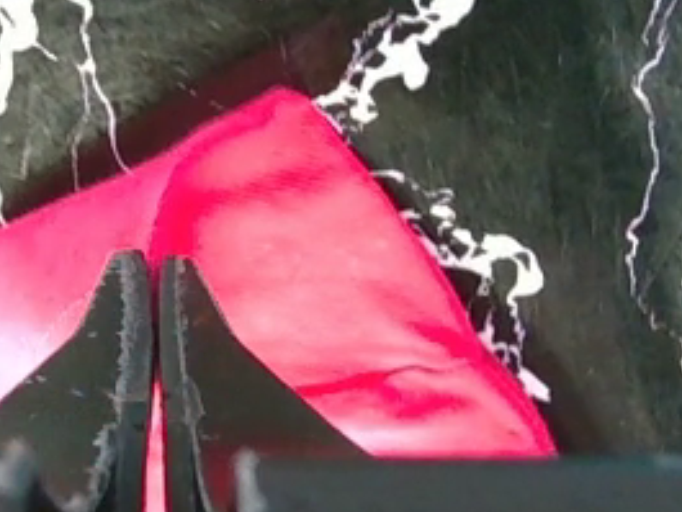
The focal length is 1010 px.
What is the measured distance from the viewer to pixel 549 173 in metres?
0.24

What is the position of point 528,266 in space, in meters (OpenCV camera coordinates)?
(0.043, 0.002, 0.251)

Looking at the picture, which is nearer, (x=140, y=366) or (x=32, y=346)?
(x=140, y=366)

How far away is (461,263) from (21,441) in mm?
181

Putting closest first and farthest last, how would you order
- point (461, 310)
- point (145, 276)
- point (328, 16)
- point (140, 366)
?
point (140, 366) < point (145, 276) < point (328, 16) < point (461, 310)

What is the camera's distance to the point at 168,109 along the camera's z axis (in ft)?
0.82

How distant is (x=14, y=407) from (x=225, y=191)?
170 mm

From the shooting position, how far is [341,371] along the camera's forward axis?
10.35 inches

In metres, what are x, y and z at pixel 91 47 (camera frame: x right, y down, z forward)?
(-0.063, -0.052, 0.246)

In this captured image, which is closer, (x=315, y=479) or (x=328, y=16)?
(x=315, y=479)

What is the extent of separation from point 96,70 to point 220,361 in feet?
0.54

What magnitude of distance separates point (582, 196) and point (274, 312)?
80 mm

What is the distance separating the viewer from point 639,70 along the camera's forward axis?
0.23m

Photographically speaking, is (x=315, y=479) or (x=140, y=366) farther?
(x=140, y=366)

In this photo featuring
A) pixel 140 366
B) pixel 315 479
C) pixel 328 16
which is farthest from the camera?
pixel 328 16

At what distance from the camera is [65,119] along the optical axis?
254 millimetres

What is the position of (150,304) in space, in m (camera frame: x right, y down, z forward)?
(-0.023, 0.006, 0.121)

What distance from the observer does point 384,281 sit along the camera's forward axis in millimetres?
256

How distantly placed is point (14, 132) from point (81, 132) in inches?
0.76

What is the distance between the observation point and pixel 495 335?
0.26 meters

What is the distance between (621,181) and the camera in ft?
0.79

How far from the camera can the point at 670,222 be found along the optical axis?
0.795ft

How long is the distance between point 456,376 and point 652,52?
0.289ft
